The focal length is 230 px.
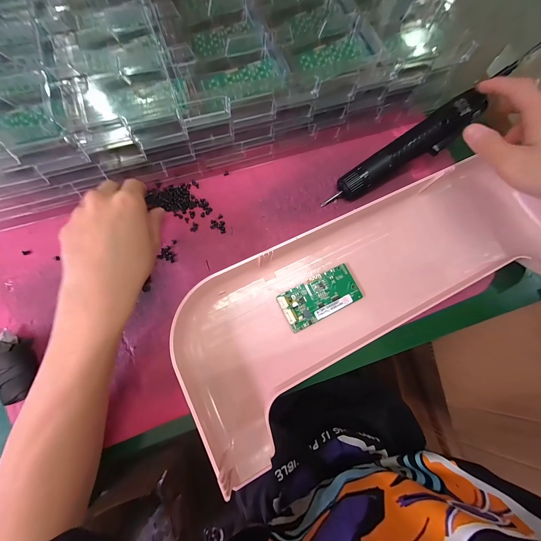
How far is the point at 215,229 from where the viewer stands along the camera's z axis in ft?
0.959

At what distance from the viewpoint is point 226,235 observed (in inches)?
11.46

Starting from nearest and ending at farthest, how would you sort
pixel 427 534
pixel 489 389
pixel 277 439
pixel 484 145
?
pixel 427 534
pixel 484 145
pixel 277 439
pixel 489 389

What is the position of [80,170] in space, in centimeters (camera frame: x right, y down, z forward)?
(-21.2, -11.1, 25.8)

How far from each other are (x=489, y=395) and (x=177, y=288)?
75.2cm

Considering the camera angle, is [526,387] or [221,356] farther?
[526,387]

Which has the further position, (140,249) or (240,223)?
(240,223)

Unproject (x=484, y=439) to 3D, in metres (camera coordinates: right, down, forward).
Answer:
(0.390, 0.309, 0.420)

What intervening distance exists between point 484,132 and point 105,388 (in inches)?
17.17

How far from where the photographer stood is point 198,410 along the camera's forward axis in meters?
0.228

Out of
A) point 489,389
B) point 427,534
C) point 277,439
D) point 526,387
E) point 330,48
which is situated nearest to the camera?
point 427,534

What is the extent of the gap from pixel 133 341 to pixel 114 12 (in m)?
0.397

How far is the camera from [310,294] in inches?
10.78

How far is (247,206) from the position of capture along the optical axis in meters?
0.303

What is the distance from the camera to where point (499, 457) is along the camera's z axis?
0.400 metres

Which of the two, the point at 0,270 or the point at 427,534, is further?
the point at 0,270

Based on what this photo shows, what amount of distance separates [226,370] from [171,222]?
18.9 centimetres

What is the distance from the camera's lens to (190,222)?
291 mm

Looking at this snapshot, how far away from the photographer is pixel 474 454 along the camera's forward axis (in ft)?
1.433

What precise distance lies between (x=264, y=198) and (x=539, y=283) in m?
0.385

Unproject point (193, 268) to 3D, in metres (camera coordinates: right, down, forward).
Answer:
(-0.093, -0.003, 0.279)

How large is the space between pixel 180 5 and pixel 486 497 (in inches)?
25.92

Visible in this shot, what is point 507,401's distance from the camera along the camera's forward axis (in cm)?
52.2
